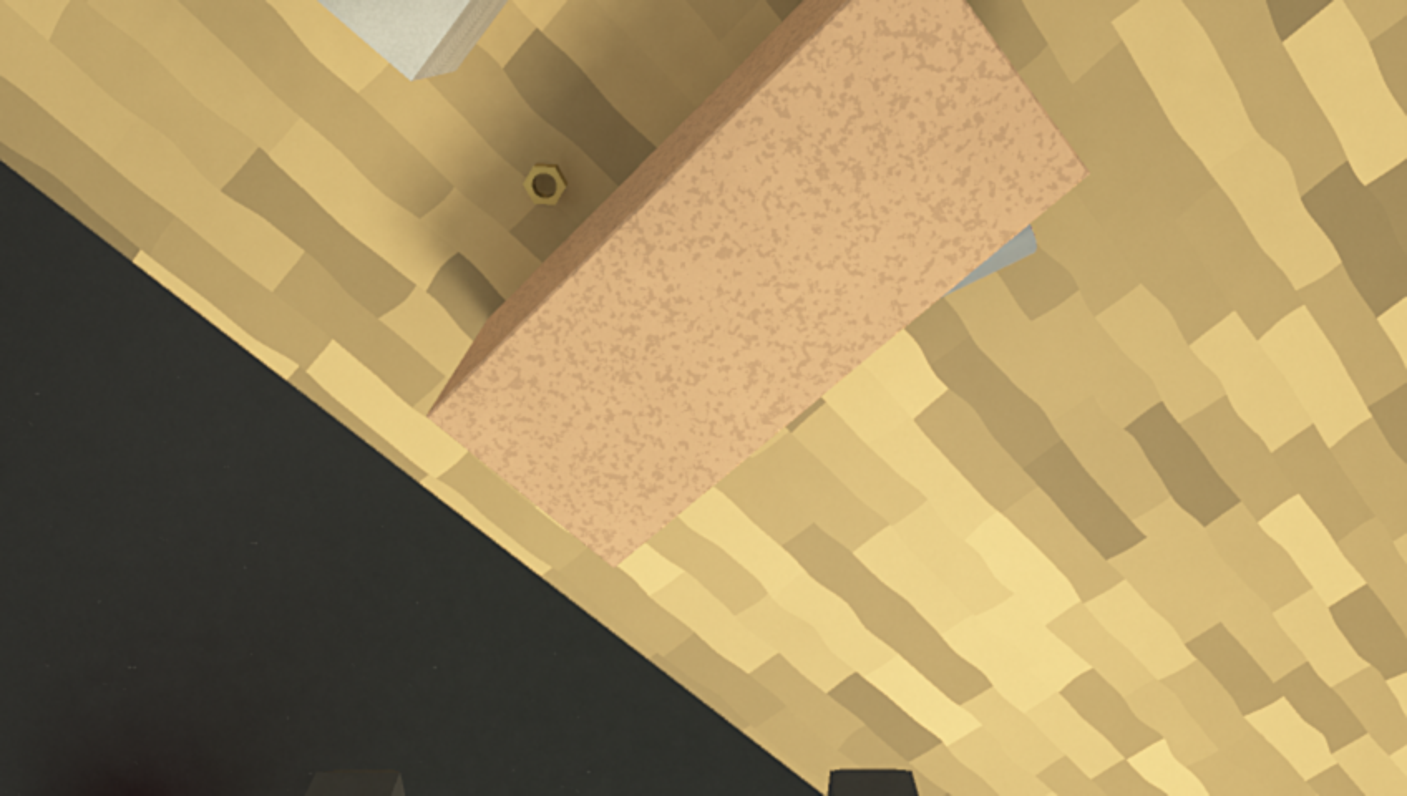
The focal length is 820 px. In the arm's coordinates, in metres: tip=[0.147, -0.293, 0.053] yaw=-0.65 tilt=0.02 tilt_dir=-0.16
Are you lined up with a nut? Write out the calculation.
Nut: pixel (536, 193)
Spot straight below the gripper: (647, 404)
Gap right in the picture ≈ -0.041 m
Gap up in the picture ≈ 0.044 m
Picture right, in the arm's axes = (cos(yaw), sin(yaw)) = (cos(-0.65), sin(-0.65)) = (0.796, -0.605)
Picture up, in the arm's axes = (-sin(yaw), cos(yaw)) = (0.605, 0.796)
Move = gap right × picture right + gap up × picture up = -0.041 × (0.796, -0.605) + 0.044 × (0.605, 0.796) = (-0.006, 0.060) m
Target = tip + move = (0.147, -0.293) + (-0.006, 0.060) = (0.141, -0.233) m
Length of the move = √((-0.006)² + 0.060²) = 0.060 m
Lined up (within 0.02 m)? 0.060 ≥ 0.02, so no
